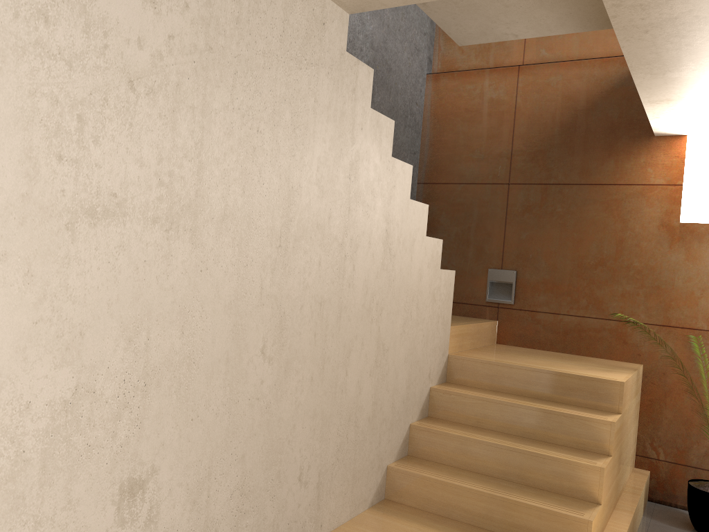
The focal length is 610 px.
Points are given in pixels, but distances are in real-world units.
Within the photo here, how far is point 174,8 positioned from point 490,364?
278cm

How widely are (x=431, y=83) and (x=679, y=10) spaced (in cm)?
295

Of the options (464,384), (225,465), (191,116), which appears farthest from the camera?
(464,384)

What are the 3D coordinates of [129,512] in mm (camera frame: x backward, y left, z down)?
(-1832, 672, 737)

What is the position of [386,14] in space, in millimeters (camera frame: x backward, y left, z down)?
(-4556, -239, -1868)

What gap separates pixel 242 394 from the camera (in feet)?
7.34

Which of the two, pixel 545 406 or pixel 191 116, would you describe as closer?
pixel 191 116

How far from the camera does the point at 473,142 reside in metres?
4.98

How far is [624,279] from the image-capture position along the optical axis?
14.3ft

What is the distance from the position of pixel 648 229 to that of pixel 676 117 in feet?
2.73

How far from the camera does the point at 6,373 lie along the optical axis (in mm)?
1482

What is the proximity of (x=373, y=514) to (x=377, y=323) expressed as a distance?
96 centimetres

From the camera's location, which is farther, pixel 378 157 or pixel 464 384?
pixel 464 384

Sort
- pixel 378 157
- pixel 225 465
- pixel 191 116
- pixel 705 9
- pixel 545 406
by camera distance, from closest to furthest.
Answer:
pixel 191 116 → pixel 225 465 → pixel 705 9 → pixel 378 157 → pixel 545 406

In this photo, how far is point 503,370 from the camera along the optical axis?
3.77 m

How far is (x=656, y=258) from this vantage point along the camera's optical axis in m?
4.26

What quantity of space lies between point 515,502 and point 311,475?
102 cm

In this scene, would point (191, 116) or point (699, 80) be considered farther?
point (699, 80)

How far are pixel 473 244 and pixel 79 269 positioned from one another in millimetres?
3720

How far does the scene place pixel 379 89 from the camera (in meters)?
4.55

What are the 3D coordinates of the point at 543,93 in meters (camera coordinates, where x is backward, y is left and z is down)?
(-4.71, -1.45, -1.32)

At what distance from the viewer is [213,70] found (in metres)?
1.99

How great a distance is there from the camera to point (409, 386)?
11.4 ft
